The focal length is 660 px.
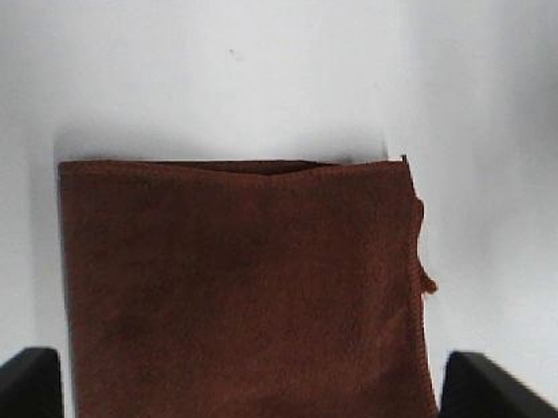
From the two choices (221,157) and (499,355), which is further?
(499,355)

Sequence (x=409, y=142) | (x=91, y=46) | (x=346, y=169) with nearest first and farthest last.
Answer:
(x=91, y=46) < (x=346, y=169) < (x=409, y=142)

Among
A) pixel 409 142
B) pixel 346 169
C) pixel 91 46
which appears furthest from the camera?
pixel 409 142

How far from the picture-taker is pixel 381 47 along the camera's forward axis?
34.0 cm

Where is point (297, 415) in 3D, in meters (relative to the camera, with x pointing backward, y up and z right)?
(-0.294, -0.093, 0.008)

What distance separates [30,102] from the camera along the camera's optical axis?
0.25 m

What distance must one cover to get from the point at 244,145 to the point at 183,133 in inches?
1.18

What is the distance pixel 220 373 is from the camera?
27.3cm

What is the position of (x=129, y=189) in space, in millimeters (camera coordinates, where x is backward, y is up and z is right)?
(-259, 8, -59)

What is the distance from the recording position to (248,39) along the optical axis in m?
0.30

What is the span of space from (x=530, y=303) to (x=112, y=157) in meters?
0.26

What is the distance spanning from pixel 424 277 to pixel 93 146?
0.18m

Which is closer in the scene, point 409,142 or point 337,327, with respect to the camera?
point 337,327

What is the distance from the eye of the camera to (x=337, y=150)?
1.063ft

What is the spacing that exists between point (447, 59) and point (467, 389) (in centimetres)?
28.2

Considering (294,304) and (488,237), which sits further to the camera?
(488,237)

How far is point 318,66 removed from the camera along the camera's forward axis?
0.32m

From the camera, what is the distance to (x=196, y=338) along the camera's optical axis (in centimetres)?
26.9

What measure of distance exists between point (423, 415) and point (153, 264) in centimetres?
15.6

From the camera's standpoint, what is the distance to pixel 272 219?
288 mm

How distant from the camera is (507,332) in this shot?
379mm

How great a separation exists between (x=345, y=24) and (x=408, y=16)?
0.04 metres

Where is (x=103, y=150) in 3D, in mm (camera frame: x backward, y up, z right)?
(-267, 24, -71)
